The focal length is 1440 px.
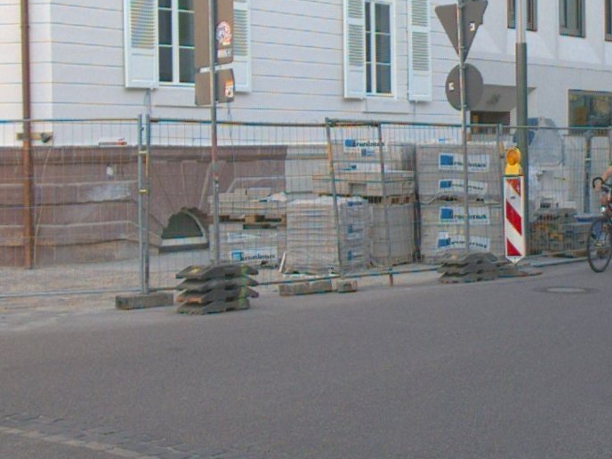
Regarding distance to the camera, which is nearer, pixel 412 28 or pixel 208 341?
pixel 208 341

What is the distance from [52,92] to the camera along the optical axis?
2152 centimetres

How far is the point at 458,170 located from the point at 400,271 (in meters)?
3.70

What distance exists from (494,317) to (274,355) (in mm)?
3262

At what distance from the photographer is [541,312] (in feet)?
46.5

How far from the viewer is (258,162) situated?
25066 mm

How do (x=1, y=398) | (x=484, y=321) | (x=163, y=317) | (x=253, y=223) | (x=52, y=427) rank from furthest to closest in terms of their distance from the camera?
(x=253, y=223) > (x=163, y=317) > (x=484, y=321) > (x=1, y=398) > (x=52, y=427)

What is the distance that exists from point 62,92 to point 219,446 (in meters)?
14.2

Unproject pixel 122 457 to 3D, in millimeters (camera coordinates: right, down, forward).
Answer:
(-967, 1156, 7891)

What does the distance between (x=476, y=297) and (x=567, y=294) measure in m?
1.06

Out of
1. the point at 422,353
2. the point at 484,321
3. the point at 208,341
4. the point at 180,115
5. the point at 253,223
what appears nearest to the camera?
the point at 422,353

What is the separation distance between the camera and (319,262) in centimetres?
1987

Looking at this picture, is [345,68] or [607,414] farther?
[345,68]

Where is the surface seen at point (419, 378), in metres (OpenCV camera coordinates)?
(0.82, 1.03, 10.41)

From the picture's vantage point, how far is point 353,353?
11595mm

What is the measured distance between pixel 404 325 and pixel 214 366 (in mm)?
2681

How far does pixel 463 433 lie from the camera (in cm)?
852

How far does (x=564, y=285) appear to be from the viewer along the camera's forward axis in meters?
16.7

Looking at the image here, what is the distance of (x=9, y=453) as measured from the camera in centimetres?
799

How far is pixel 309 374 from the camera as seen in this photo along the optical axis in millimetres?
10456

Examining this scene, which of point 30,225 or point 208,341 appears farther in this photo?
point 30,225

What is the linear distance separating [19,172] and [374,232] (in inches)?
210

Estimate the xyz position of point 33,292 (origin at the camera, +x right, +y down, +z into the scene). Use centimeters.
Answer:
(-347, 75, 1901)
